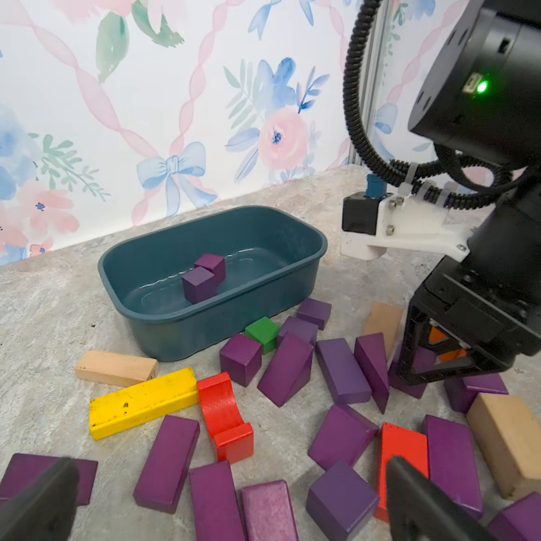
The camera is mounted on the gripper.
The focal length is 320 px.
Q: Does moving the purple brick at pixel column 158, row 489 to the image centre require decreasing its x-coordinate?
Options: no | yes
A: no
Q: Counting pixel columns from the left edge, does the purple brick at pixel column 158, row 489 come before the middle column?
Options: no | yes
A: yes
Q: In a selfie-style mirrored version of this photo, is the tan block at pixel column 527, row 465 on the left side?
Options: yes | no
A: yes
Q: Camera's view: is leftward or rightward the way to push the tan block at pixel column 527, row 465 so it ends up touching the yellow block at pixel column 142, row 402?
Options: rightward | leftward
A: leftward
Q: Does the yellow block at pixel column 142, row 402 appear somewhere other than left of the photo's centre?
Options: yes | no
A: no
